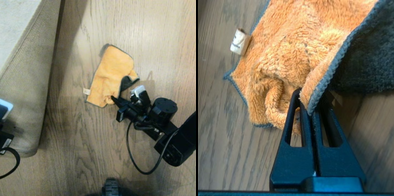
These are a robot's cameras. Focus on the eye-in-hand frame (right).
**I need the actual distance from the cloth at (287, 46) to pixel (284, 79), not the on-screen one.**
2.7 cm.

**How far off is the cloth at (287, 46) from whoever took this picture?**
14.2 cm.

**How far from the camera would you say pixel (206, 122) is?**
26.4 cm.

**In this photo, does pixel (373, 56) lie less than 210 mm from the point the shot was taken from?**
Yes.

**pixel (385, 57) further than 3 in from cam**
Yes.

